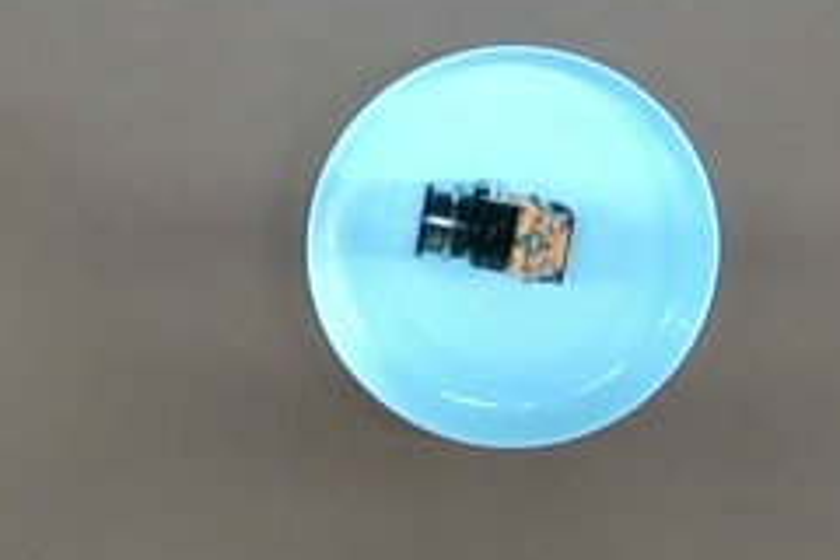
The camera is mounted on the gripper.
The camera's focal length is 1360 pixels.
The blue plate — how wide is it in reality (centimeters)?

The span of the blue plate from edge to edge is 18.6 cm.

